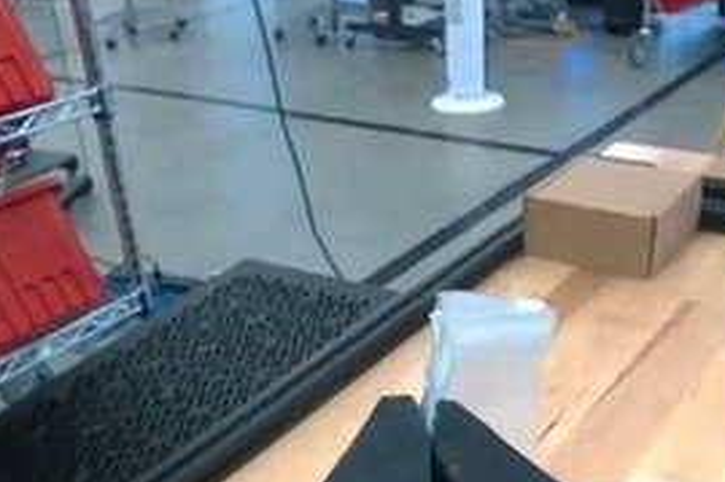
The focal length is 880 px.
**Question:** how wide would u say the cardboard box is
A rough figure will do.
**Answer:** 14 cm.

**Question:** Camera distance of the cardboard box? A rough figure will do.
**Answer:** 65 cm.

